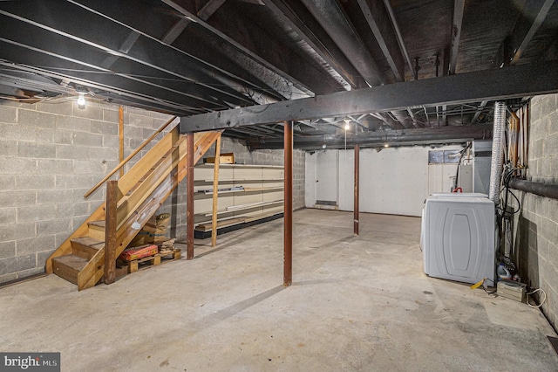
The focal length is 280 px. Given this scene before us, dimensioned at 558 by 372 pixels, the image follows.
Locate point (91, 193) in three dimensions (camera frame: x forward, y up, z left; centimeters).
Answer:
(377, -10, 256)

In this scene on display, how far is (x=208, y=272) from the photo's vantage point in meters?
3.50

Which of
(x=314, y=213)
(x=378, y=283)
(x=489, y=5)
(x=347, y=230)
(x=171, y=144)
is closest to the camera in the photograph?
(x=489, y=5)

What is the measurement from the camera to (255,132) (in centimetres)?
600

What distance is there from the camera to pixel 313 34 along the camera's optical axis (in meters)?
1.82

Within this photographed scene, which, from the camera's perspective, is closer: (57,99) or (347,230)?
(57,99)

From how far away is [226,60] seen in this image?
250 cm

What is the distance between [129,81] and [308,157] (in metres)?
7.19

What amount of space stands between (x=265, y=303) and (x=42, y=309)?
2.04 m

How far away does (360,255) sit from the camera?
4250mm

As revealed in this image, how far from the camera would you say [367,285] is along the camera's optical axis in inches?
122

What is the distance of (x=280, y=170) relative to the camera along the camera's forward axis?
7.85 meters

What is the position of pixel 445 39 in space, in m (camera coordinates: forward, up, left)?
(2.19, 1.16, -1.33)

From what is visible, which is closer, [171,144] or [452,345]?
[452,345]

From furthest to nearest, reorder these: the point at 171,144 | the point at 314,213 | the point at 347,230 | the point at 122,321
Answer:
the point at 314,213 → the point at 347,230 → the point at 171,144 → the point at 122,321

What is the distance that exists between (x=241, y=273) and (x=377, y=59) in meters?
2.80

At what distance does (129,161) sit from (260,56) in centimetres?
305

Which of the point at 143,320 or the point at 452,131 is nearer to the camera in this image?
the point at 143,320

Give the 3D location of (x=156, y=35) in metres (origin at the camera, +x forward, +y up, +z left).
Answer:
(1.92, 1.05, 0.85)

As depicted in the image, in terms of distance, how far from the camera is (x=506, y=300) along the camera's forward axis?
2.73 meters

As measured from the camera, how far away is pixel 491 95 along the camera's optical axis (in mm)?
2111

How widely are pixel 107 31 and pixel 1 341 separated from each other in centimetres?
244

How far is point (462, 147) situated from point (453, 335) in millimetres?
6649
